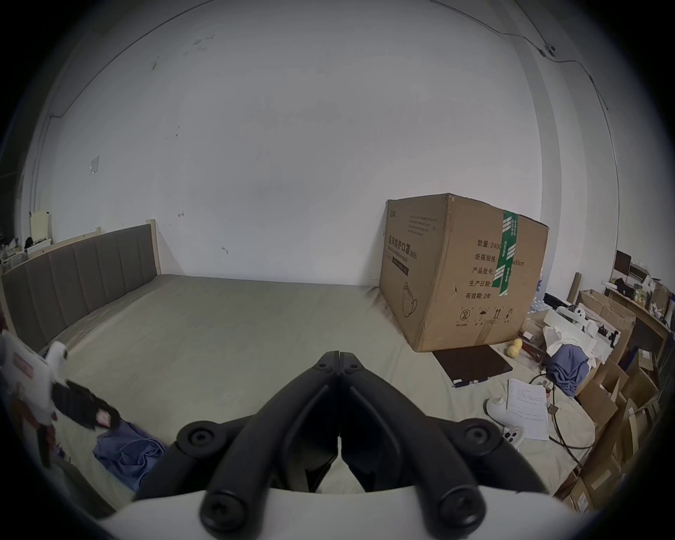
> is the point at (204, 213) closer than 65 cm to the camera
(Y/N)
N
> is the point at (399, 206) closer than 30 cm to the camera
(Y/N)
N
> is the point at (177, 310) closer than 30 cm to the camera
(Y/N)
N
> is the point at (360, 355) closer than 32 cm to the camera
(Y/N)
N
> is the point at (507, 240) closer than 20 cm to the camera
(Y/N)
N
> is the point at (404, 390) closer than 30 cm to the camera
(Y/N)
N
